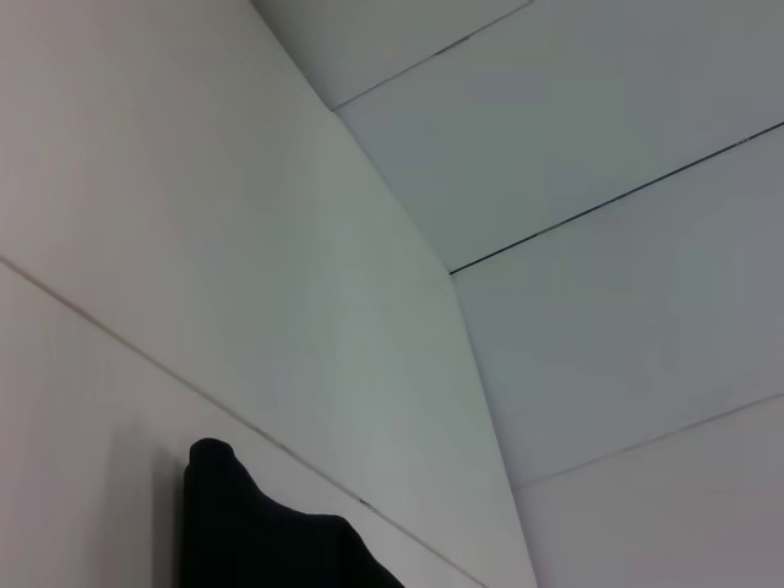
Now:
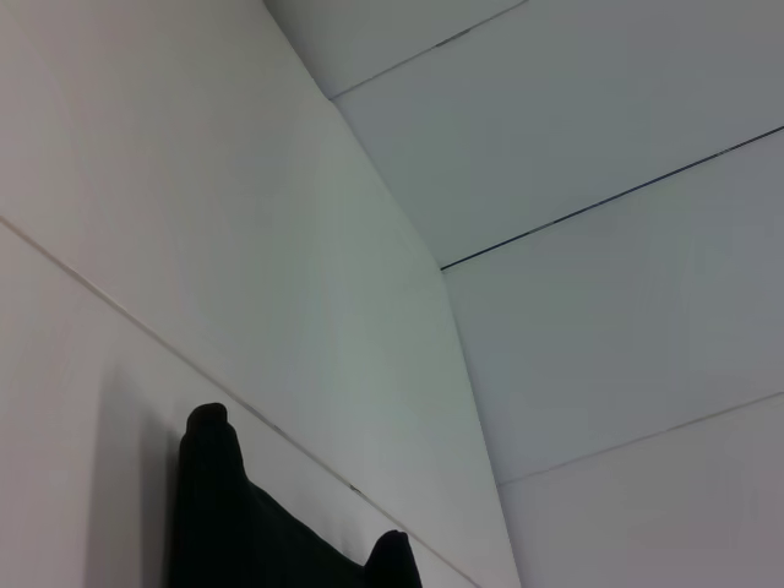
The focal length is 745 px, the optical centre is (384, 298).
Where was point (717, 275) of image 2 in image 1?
[726, 272]
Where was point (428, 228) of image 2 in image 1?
[435, 233]
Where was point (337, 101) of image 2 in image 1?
[339, 111]
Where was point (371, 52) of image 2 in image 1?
[372, 62]
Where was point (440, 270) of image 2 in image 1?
[449, 274]
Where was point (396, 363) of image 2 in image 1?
[404, 372]
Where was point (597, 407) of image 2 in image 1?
[609, 408]
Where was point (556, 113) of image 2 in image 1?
[559, 115]
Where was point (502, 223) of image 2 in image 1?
[509, 226]
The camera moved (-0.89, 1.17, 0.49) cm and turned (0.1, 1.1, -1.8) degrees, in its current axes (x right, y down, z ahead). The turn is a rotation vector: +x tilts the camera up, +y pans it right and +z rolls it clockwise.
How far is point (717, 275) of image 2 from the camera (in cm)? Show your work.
Same point in image 1: (726, 272)
Lens distortion: small
With the camera's turn undone = (726, 272) rotated by (-0.1, -1.1, 1.8) degrees = (709, 284)
Shift in y = 284 − 275 = 9 px, too small to triangulate
Depth ≈ 106.4 cm
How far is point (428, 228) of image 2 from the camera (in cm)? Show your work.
Same point in image 1: (435, 233)
Lens distortion: small
With the camera's turn undone = (435, 233) rotated by (-0.1, -1.1, 1.8) degrees = (423, 236)
Shift in y = 236 − 228 = 8 px, too small to triangulate
Depth ≈ 119.7 cm
